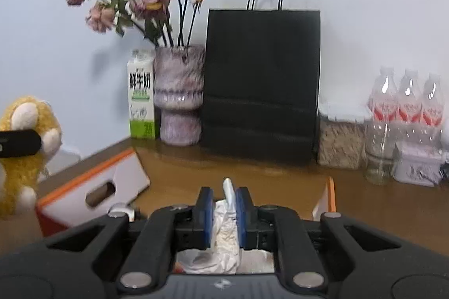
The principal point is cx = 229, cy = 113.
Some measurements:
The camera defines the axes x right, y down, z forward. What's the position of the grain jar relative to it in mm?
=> (245, 24, 578)
